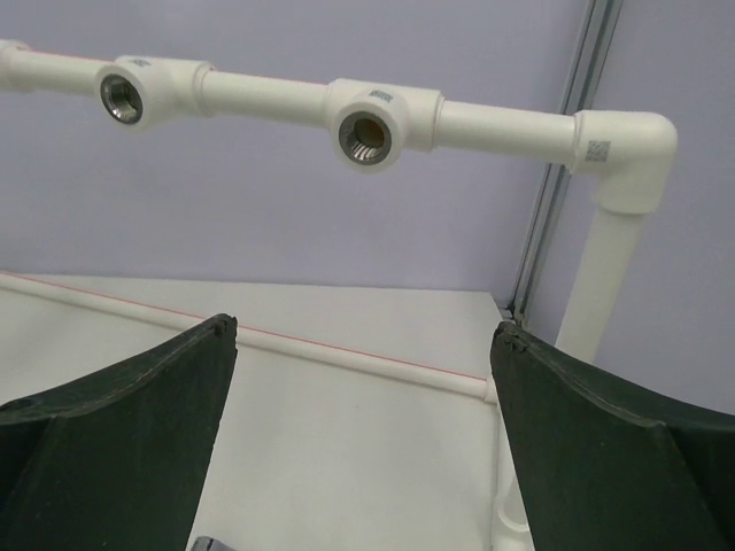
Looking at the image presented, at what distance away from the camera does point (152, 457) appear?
9.4 cm

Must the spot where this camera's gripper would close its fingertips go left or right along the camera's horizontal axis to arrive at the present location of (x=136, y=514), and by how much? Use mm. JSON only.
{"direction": "left", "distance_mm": 43}

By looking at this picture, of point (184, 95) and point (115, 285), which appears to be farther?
point (115, 285)

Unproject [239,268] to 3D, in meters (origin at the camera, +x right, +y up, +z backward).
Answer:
(-0.232, 0.012, -0.805)

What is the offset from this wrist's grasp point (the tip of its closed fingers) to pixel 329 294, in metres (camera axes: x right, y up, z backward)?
(-0.066, -0.015, -0.623)

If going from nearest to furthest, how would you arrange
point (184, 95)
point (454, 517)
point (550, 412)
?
point (550, 412) < point (184, 95) < point (454, 517)

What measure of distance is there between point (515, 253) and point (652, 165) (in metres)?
0.587

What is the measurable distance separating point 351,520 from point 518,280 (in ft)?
1.741

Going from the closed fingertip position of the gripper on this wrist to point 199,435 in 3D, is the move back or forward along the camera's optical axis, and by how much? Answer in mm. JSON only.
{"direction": "back", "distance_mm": 30}

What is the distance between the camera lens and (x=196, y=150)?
691 millimetres

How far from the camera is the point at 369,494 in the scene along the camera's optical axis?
46.0 cm

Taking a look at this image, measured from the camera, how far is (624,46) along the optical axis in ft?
1.836

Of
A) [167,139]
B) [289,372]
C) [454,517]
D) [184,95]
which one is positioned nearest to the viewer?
[184,95]

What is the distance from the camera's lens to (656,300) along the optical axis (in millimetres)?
482

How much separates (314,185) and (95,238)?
0.395 metres

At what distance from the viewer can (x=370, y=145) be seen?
0.239m

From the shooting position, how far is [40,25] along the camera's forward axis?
59.7cm

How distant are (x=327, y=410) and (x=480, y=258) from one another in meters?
0.403

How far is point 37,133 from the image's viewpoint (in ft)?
2.208

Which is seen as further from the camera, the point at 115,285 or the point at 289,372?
the point at 115,285

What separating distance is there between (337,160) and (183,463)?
633 mm

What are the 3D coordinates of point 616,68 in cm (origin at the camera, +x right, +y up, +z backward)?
(31.9, 26.7, -57.5)

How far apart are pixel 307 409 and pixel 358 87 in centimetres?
41.3

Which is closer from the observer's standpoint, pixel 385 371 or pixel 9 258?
pixel 385 371

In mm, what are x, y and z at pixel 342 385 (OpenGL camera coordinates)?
(-35, -144, -589)

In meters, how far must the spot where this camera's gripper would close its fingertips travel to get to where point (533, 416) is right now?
0.061

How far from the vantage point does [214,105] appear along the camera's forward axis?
27.5 cm
